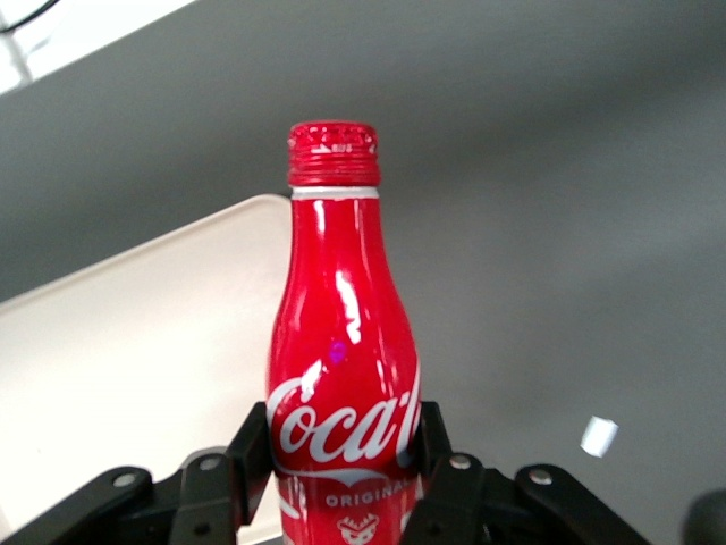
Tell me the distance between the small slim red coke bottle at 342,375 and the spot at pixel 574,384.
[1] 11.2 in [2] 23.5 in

1

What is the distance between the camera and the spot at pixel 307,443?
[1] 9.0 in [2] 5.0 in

2

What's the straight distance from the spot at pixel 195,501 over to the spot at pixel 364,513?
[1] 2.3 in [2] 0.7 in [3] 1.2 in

1

